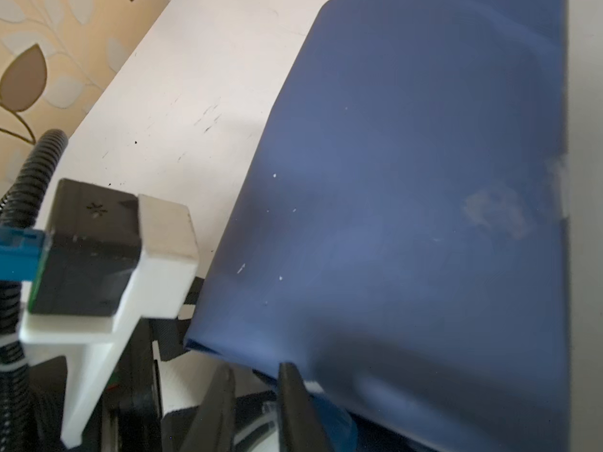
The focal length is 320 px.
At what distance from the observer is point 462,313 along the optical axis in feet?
0.355

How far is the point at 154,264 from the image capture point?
9.4 cm

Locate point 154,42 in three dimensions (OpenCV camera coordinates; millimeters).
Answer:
(-255, -299, 505)

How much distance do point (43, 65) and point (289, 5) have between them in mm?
441

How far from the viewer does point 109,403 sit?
12.8 centimetres

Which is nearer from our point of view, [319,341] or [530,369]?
[530,369]

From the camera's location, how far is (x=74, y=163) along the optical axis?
43.5 centimetres

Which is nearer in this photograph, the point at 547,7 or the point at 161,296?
the point at 161,296

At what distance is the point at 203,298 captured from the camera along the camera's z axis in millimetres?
155

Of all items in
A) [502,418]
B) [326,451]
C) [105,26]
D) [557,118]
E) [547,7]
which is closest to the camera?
[326,451]

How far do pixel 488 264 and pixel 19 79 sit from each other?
0.672 meters

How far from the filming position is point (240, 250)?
15.5cm

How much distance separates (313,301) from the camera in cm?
13.0

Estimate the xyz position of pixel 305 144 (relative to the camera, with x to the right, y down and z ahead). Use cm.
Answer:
(0.1, -4.0, 16.7)

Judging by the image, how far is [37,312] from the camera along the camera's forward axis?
0.285ft

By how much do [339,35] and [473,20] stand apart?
71 mm

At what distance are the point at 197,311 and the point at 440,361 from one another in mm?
103

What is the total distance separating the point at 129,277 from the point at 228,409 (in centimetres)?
4.6

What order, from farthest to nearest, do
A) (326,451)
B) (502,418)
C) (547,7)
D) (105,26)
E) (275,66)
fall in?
(105,26), (275,66), (547,7), (502,418), (326,451)

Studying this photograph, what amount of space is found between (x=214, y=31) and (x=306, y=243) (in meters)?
0.412

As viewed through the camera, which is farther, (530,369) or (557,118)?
(557,118)

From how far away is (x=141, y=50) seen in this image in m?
0.514

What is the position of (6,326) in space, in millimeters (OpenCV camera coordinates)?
(-99, 32, 97)
